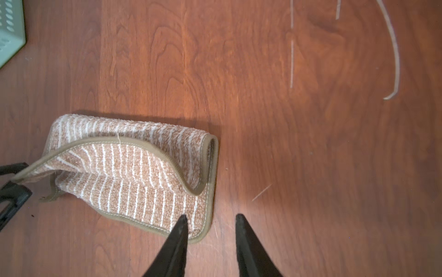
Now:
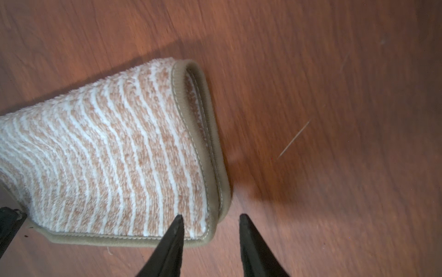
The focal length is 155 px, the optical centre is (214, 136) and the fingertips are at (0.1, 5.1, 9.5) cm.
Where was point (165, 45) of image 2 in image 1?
[201, 116]
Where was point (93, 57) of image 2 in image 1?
[156, 107]
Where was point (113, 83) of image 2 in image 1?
[167, 129]
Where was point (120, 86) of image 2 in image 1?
[170, 132]
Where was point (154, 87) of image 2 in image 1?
[188, 142]
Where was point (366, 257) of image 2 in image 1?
out of view
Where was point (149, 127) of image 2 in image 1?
[176, 159]
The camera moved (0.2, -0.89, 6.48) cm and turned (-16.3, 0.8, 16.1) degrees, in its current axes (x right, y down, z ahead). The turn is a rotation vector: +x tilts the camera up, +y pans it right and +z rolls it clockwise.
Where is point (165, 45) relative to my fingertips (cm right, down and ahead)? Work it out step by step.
In image 1: (201, 116)
Lens distortion: small, but non-square pixels can throw off triangulation
Estimated depth ≈ 10.4 cm
Right of the camera ≈ -3.3 cm
Down from the camera ≈ -5.7 cm
Offset = (right, down, depth) - fingertips = (-3.3, -5.7, 10.4) - (0.1, 5.1, 9.5) = (-3.4, -10.8, 0.9) cm
Would closing now pinch that exact spot? no
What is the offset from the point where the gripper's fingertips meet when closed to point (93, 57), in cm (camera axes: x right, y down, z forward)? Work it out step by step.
In image 1: (156, 107)
Lens distortion: small
Without the rotation = (156, 107) rotated by (16.3, -0.8, -16.1) degrees = (136, 78)
Disparity in x = 136 - 93 = 43 px
Pixels from centre = 136 - 214 = -78 px
Depth = (focal length · move right - pixels from centre · move ahead) / disparity = (155 · 0.2 - (-78) · 6.48) / 43 = (31 - (-505.44)) / 43 = 536.44 / 43 = 12.5 cm
Right of the camera ≈ -9.8 cm
Down from the camera ≈ -5.9 cm
Offset = (right, down, depth) - fingertips = (-9.8, -5.9, 12.5) - (0.1, 5.1, 9.5) = (-9.9, -11.0, 3.0) cm
Would closing now pinch that exact spot? no
